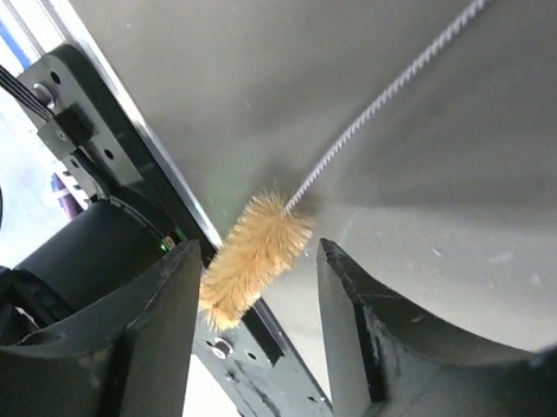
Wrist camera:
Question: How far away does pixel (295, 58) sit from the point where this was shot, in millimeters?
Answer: 132 mm.

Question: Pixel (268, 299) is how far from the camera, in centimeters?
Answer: 24.0 cm.

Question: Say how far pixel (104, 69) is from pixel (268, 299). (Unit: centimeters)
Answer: 13.5 cm.

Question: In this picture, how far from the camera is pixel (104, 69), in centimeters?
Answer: 18.9 cm.

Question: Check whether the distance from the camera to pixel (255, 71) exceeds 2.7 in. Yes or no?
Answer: Yes.

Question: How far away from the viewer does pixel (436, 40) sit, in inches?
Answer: 4.2 in.

